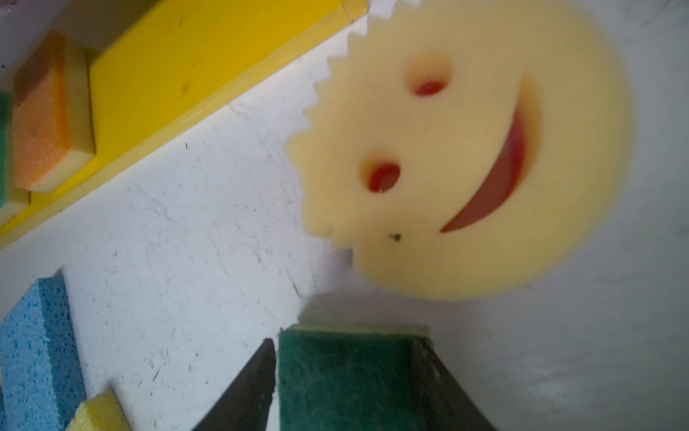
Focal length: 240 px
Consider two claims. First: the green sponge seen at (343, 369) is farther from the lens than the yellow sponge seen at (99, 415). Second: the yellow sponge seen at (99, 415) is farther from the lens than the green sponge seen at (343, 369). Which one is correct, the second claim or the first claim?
the second claim
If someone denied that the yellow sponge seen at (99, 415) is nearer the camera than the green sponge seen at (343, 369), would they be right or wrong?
right
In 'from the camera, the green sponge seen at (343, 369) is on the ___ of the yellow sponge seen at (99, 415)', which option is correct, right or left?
right
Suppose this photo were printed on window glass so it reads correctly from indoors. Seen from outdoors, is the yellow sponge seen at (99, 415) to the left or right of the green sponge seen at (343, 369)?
right
